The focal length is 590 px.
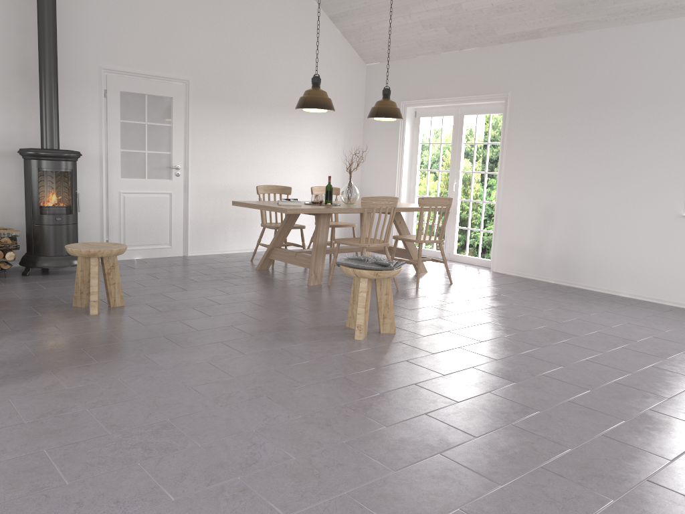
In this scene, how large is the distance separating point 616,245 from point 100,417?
5152mm

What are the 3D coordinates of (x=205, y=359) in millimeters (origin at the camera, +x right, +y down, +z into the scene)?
(-796, 594, 3454)

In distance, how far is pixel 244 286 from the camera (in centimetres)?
557

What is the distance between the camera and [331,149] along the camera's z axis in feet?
27.5

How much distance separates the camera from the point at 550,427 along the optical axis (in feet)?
8.96

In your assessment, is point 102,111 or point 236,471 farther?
point 102,111

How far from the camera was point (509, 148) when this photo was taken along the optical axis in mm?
6847

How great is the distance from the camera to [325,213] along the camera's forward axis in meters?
5.73

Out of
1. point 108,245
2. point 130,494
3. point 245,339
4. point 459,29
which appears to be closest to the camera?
point 130,494

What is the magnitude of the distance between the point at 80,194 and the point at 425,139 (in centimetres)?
440

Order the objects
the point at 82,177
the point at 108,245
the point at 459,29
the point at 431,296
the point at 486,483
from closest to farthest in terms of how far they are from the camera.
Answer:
1. the point at 486,483
2. the point at 108,245
3. the point at 431,296
4. the point at 82,177
5. the point at 459,29

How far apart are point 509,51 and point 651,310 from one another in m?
3.30

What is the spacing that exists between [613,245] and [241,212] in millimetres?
4368

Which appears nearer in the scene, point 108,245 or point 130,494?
point 130,494

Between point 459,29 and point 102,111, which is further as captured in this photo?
point 459,29

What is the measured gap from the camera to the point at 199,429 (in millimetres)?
2542

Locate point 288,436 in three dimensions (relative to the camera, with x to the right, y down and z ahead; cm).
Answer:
(-23, 76, 252)

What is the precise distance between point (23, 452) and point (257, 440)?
2.92 feet

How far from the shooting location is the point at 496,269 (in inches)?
279

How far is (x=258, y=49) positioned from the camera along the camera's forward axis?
742 centimetres

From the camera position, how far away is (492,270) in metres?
7.17

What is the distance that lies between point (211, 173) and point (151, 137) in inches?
32.6

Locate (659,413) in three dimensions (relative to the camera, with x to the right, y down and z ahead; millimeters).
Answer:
(1583, 779, 2959)
